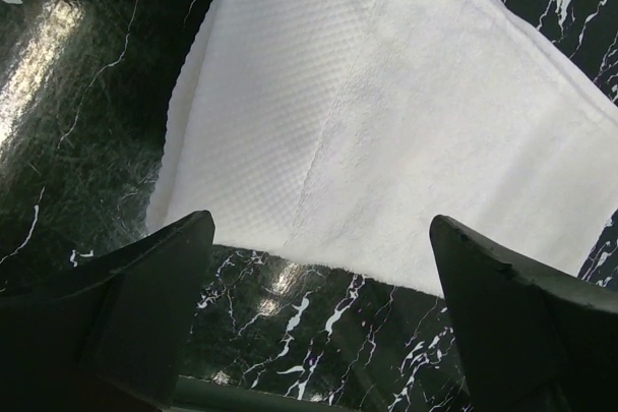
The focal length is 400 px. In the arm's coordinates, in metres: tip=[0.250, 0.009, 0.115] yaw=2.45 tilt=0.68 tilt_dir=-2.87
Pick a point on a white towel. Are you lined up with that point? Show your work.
White towel: at (364, 95)
Where the gripper would land if lowered vertically: (270, 174)
Gap right in the image ~ 0.059 m
Gap up in the image ~ 0.037 m
Image right, in the arm's axes = (cos(yaw), sin(yaw)) = (cos(2.45), sin(2.45)) = (-0.770, 0.638)
Image up, in the arm's axes = (-sin(yaw), cos(yaw)) = (-0.638, -0.770)
Move = gap right * image right + gap up * image up = 0.059 * (-0.770, 0.638) + 0.037 * (-0.638, -0.770) = (-0.069, 0.009) m
New position = tip + move = (0.250, 0.009) + (-0.069, 0.009) = (0.181, 0.018) m
Distance to move = sqrt((-0.069)**2 + 0.009**2) = 0.070 m
Lined up (within 0.02 m)? 0.070 >= 0.02, so no
